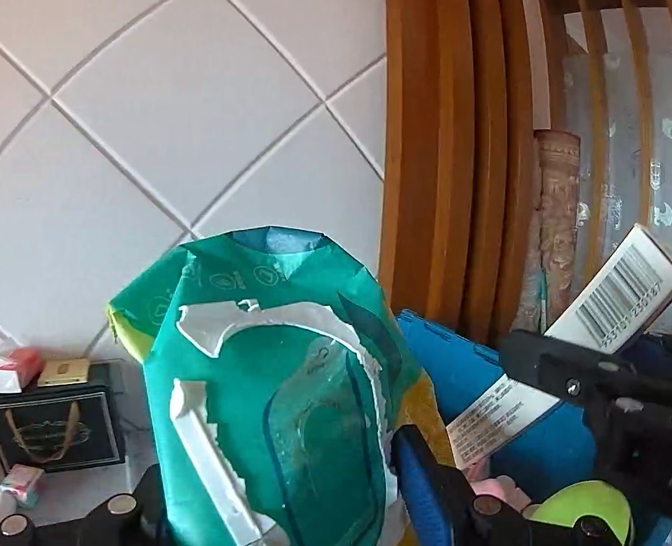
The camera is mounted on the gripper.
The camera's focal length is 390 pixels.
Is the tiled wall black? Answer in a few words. No, it's whitish.
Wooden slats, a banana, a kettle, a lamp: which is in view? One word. Slats
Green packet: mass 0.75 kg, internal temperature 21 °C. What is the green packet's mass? The green packet's mass is 0.75 kg.
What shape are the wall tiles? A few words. Squares set diagonally, like diamonds
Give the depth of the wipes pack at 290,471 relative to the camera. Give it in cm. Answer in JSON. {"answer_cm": 7.8}
